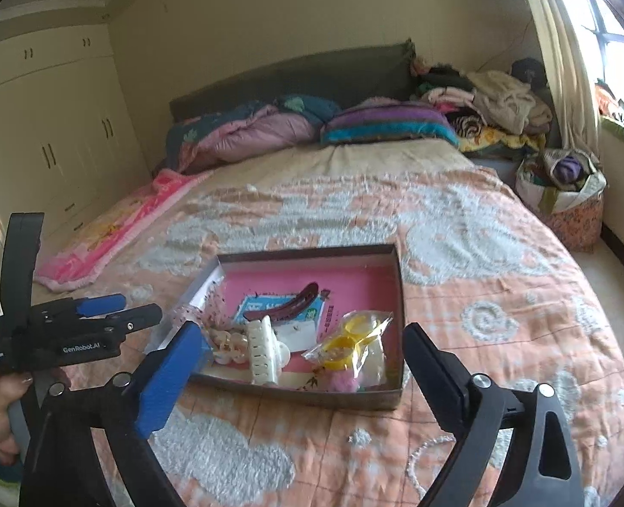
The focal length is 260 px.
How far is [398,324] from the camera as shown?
27.5 centimetres

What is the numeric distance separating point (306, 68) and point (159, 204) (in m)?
1.548

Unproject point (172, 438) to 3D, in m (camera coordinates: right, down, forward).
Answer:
(-0.150, 0.204, 0.205)

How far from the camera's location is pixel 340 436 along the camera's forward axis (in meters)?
0.198

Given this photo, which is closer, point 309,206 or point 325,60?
point 309,206

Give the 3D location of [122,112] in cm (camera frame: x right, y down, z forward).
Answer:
(-208.7, -157.8, 204.3)

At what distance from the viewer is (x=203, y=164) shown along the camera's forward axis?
4.314 ft

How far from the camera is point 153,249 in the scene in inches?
23.97

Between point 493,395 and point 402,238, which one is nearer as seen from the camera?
point 493,395

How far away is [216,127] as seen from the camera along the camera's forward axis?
1223 mm

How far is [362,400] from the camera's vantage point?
19.8 cm

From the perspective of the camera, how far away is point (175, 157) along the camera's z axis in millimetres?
1285

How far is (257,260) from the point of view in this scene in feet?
1.407

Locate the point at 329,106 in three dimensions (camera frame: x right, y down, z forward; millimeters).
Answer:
(100, -786, 1255)

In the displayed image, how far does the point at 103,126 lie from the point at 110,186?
0.672m

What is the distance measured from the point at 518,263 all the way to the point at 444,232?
0.493 feet

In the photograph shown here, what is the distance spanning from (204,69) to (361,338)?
2633mm

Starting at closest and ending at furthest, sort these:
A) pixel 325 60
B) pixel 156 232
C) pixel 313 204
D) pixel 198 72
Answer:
pixel 313 204 → pixel 156 232 → pixel 325 60 → pixel 198 72

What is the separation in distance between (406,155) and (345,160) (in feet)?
0.739

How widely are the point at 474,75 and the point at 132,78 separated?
3.229m

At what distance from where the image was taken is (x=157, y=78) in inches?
74.52

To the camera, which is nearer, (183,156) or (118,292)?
(118,292)

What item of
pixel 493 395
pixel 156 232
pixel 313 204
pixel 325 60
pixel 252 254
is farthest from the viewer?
pixel 325 60
